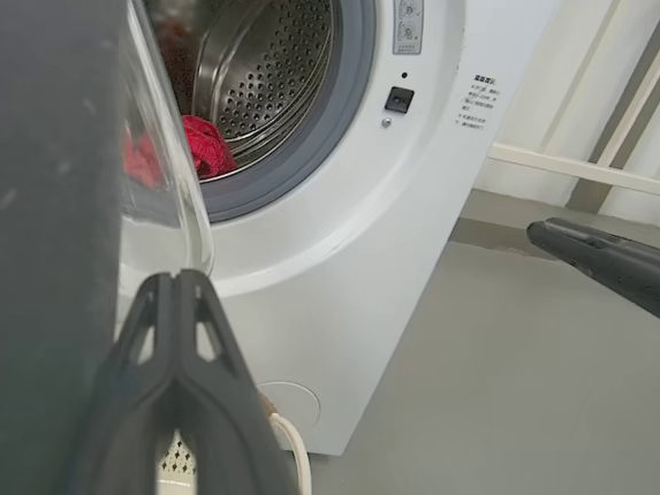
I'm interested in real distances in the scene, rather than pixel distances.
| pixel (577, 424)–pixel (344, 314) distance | 54.8 centimetres. |
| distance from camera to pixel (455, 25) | 47.6 centimetres. |
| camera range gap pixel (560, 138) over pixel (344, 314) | 91.4 centimetres. |
